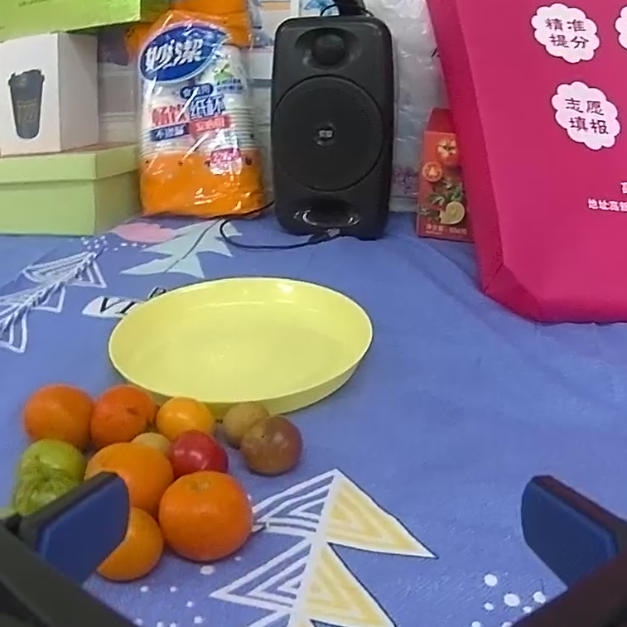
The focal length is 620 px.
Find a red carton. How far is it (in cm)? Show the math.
Location: (441, 209)
Edge pixels: (427, 122), (444, 239)
Apparent size = √((444 - 427)² + (239 - 122)²) = 118 px
Actual size ≈ 12.0 cm
Depth = focal length × actual size / apparent size = 620 × 12.0 / 118 = 63.1 cm
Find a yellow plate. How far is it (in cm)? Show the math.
Location: (281, 344)
Edge pixels: (108, 353), (370, 339)
Apparent size = √((370 - 108)² + (353 - 339)²) = 262 px
Actual size ≈ 18.0 cm
Depth = focal length × actual size / apparent size = 620 × 18.0 / 262 = 42.6 cm
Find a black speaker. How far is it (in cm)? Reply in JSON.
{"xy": [331, 113], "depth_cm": 58.5}
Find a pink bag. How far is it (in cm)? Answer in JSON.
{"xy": [616, 184], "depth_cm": 48.5}
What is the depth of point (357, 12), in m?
0.621
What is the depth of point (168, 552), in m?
0.256
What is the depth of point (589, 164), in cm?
48.7
